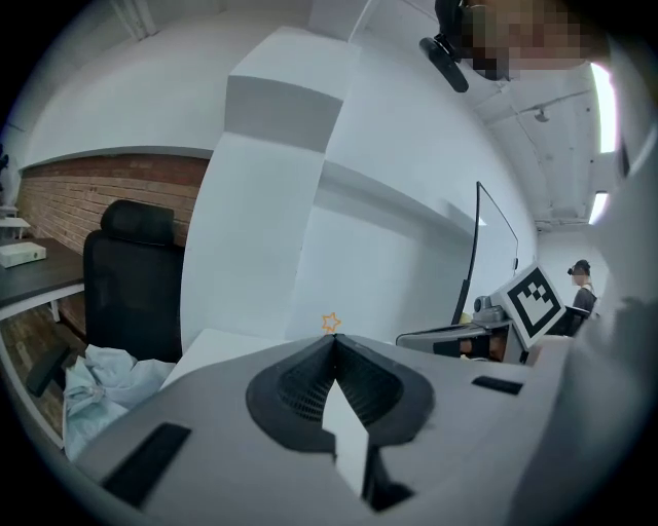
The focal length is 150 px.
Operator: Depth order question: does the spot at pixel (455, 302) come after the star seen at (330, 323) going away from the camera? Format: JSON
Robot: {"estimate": true}
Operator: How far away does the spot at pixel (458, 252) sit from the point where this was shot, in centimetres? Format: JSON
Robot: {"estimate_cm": 105.7}
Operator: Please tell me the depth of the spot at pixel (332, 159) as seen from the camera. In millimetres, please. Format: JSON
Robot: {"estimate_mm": 554}
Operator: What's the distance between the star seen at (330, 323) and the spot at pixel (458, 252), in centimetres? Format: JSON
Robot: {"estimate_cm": 114.6}
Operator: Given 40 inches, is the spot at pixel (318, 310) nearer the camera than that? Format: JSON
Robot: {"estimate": true}
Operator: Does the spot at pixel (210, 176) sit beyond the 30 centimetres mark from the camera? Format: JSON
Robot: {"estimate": true}
